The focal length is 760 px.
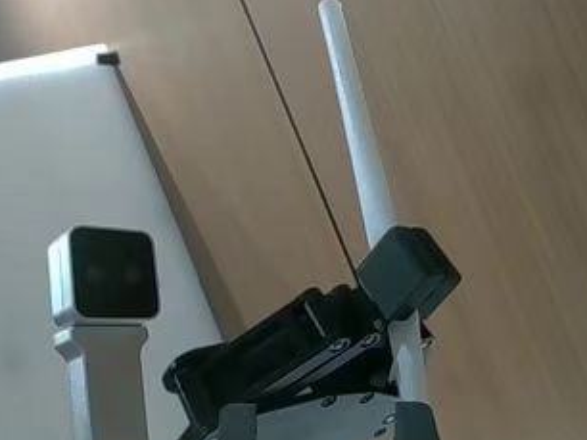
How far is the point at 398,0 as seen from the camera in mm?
488

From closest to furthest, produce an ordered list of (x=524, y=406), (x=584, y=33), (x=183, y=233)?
(x=584, y=33) → (x=524, y=406) → (x=183, y=233)

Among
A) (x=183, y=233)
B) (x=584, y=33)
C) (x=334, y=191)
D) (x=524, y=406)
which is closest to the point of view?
(x=584, y=33)

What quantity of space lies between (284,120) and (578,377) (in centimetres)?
30.6

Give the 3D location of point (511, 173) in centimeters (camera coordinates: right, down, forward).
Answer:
(12.9, -2.7, 45.5)

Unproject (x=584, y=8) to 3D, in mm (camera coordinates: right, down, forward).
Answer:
(144, -104, 386)

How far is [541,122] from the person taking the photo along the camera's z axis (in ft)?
1.400

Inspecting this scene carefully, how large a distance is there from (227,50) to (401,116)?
21.9cm

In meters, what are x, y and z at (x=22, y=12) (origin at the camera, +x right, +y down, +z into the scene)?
(-0.383, -0.291, 1.076)

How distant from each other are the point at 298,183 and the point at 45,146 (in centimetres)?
34.1

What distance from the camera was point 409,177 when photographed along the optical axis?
52.8 cm

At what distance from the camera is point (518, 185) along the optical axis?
1.485ft

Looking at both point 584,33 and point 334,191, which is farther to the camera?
point 334,191

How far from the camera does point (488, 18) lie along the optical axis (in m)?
0.436

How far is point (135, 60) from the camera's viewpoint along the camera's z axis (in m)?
0.831

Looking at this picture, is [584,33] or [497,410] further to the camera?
[497,410]

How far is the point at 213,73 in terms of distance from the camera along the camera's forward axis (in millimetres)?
704

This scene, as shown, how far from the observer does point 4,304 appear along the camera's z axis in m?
0.779

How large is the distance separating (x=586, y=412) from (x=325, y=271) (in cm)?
25.3

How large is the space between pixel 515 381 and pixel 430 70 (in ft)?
0.700

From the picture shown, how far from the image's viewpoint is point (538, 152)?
0.434 m

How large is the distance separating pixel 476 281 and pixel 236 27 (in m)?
0.301

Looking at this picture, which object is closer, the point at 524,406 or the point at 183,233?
the point at 524,406
